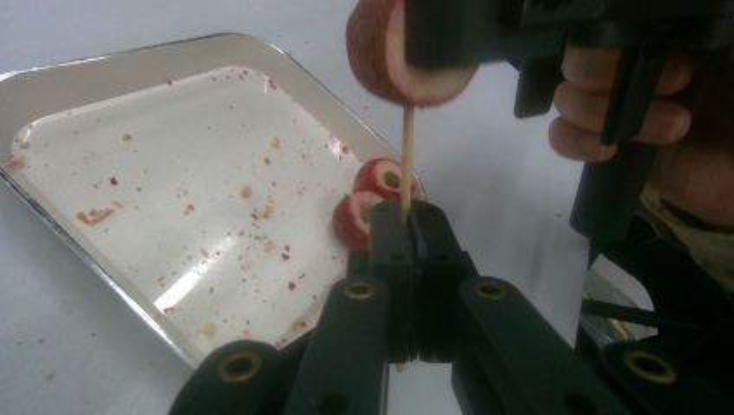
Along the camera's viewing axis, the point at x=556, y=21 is 82 mm out.
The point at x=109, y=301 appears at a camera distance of 127 mm.
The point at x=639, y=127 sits 113 mm from the camera.
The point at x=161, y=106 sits 179 mm from the camera.
